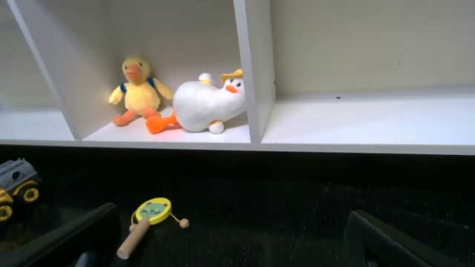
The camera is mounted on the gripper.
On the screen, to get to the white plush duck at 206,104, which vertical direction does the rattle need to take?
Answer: up
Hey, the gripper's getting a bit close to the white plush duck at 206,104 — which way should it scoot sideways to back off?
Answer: right
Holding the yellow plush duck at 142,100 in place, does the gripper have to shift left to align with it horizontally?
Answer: yep
